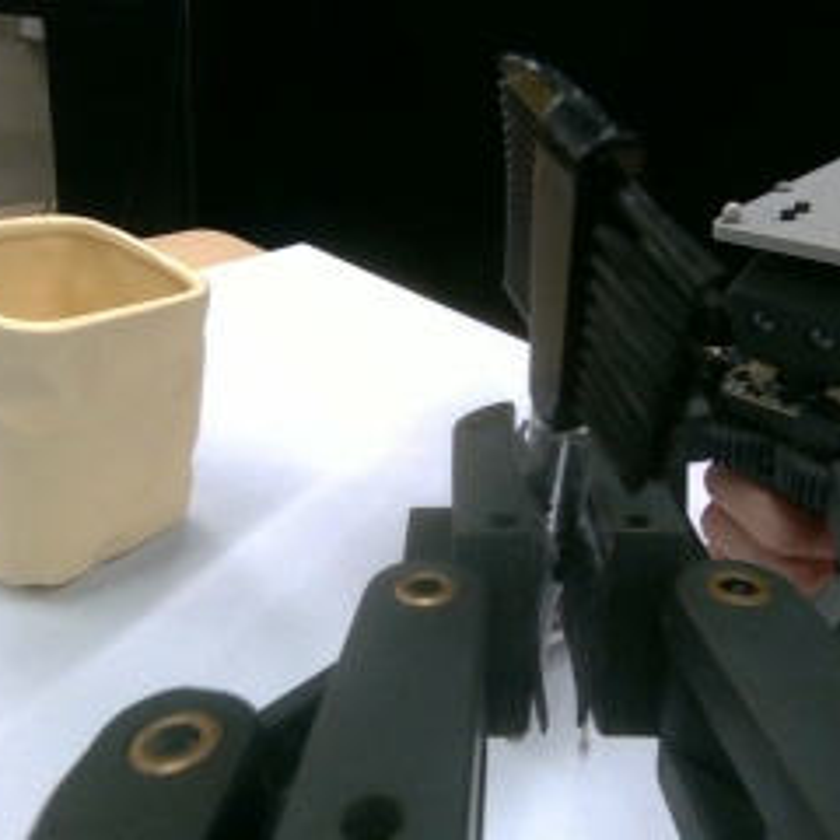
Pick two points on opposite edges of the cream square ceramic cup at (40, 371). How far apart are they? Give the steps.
Actual size ≈ 13.3 cm
Edge pixels: (40, 218), (40, 582)
Apparent size = 582 - 218 = 364 px
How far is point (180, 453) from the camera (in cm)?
29.1
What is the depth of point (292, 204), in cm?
126.3
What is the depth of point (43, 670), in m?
0.247
